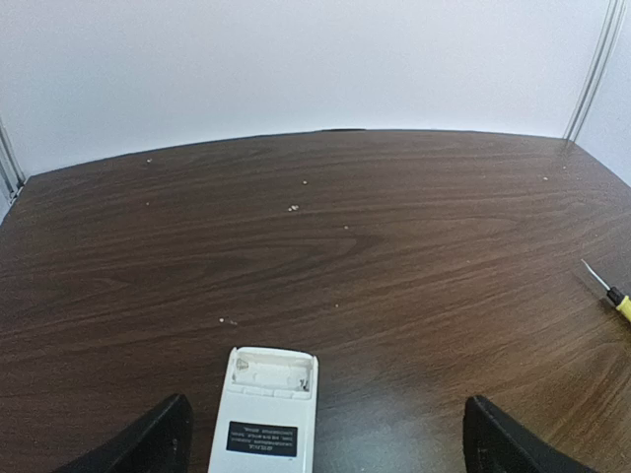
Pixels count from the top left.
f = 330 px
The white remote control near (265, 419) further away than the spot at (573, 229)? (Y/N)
N.

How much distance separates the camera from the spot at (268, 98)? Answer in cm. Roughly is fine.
43cm.

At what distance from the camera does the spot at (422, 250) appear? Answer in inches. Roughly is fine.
12in.

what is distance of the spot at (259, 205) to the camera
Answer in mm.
323mm.

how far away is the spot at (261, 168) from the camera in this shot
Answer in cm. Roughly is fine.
37cm.

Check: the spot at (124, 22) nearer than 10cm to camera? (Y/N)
N.

